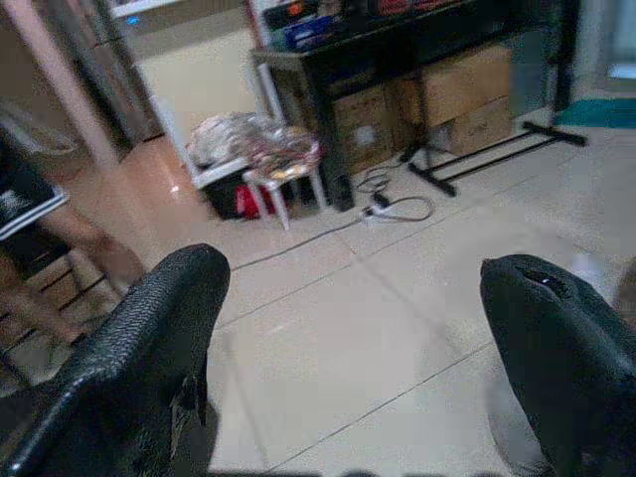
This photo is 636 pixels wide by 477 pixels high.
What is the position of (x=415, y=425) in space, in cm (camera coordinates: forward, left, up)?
(93.9, -21.5, -43.3)

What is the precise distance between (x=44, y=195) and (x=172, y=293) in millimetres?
1322

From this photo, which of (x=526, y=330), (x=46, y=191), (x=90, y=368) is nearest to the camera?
(x=90, y=368)

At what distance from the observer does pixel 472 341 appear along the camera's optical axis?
42.67 inches

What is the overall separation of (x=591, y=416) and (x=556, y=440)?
12 millimetres

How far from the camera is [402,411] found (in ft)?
3.192

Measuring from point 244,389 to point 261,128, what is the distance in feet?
3.217

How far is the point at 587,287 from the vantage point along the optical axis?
7.6cm

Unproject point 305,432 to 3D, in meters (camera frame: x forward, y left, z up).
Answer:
(0.993, 0.044, -0.475)

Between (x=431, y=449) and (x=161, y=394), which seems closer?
(x=161, y=394)

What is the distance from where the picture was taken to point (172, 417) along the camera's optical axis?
72 millimetres

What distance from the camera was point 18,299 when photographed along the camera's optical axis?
1.247 meters

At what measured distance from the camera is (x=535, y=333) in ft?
0.255

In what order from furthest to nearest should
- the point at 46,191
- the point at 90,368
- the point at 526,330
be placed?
the point at 46,191, the point at 526,330, the point at 90,368

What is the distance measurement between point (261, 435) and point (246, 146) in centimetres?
112.3

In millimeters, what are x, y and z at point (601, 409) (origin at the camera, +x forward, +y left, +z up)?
(62, -43, -26)

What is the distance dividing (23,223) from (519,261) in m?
1.338

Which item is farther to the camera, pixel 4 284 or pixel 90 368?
pixel 4 284

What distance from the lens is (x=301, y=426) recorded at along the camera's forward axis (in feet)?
3.304

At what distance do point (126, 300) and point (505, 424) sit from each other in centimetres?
88.8

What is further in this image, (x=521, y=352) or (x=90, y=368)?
(x=521, y=352)

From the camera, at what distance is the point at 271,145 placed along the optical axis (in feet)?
5.214

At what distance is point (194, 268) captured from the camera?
84mm
